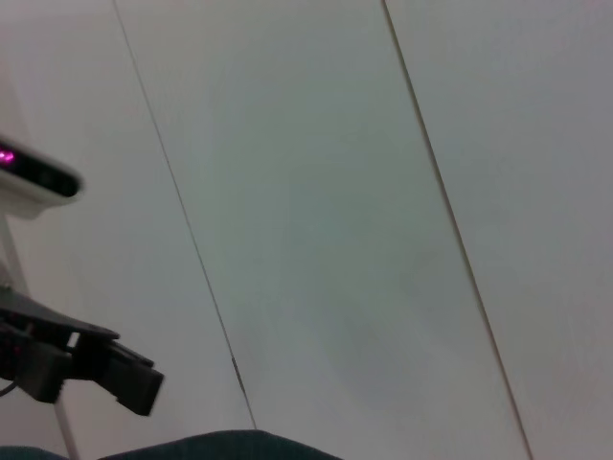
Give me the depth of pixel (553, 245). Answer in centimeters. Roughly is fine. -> Approximately 39 centimeters
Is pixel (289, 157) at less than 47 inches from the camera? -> Yes
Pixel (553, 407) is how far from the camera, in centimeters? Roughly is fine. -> Approximately 41 centimeters
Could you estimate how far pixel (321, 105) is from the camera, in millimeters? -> Approximately 499 millimeters
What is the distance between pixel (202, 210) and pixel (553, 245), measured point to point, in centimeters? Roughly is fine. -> Approximately 39 centimeters
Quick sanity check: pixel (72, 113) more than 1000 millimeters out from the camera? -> No
